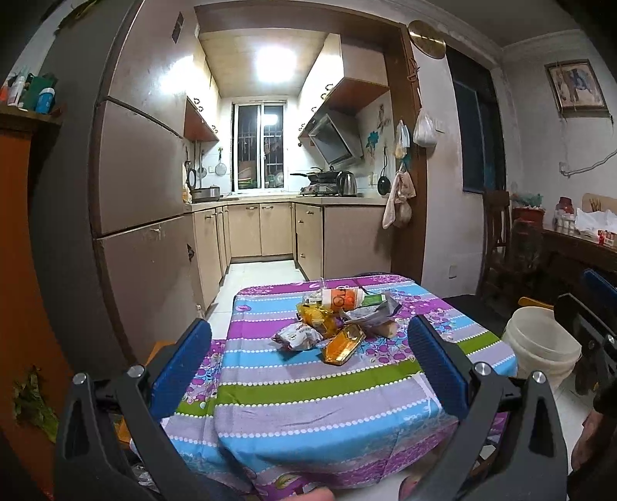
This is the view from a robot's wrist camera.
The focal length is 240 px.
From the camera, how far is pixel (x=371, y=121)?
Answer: 1.758 m.
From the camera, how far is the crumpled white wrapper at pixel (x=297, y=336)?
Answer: 0.411 m.
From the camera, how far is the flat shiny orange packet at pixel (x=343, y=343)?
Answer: 0.419 m.
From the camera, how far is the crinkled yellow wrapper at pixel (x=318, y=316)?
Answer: 0.446 m.
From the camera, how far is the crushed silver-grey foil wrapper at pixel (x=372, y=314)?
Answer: 0.438 m.
